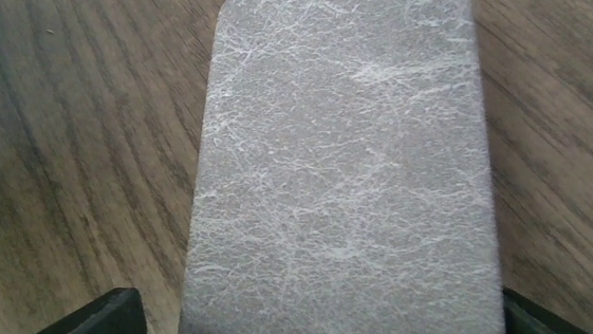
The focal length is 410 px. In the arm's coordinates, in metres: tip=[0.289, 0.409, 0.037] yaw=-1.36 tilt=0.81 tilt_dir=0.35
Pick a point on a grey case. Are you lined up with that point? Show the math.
Grey case: at (341, 296)
Going straight down, the gripper lands at: (312, 312)
Gap right in the picture: about 0.009 m
Gap up in the picture: about 0.002 m
Picture right, in the arm's axes = (cos(yaw), sin(yaw)) = (cos(-1.36), sin(-1.36)) = (0.209, -0.978)
Picture up, in the arm's axes = (-sin(yaw), cos(yaw)) = (0.978, 0.209)
Move = gap right * picture right + gap up * picture up = 0.009 * (0.209, -0.978) + 0.002 * (0.978, 0.209) = (0.004, -0.008) m
New position = tip + move = (0.289, 0.409) + (0.004, -0.008) = (0.293, 0.401) m
Length of the move = sqrt(0.004^2 + (-0.008)^2) = 0.009 m
Lined up (within 0.02 m)? 0.009 < 0.02, so yes
